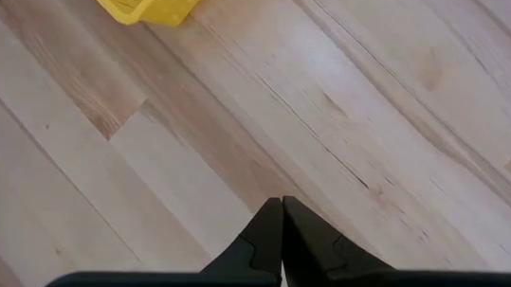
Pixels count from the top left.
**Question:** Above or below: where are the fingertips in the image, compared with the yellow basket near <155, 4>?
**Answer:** Below

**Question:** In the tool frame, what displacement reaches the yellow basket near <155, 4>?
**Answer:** Left 59 mm / up 75 mm / forward 77 mm

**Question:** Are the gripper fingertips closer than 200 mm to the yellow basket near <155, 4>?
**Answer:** Yep

